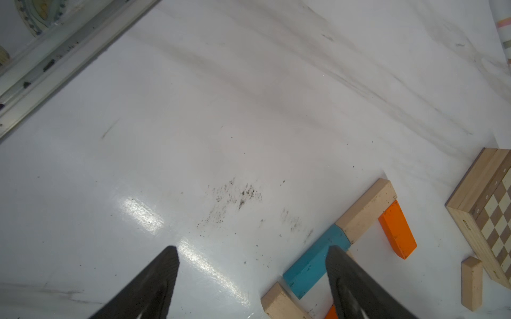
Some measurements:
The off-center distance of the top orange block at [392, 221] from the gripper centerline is one hundred eighty-nine millimetres right.
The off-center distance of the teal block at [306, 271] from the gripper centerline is sixty-two millimetres right.
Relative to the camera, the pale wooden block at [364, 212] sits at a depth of two hundred twenty-six millimetres.
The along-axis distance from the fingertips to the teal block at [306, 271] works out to sixty-eight millimetres.
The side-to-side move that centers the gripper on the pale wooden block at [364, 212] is one hundred forty-one millimetres right.
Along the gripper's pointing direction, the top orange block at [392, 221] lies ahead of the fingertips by one hundred sixteen millimetres.
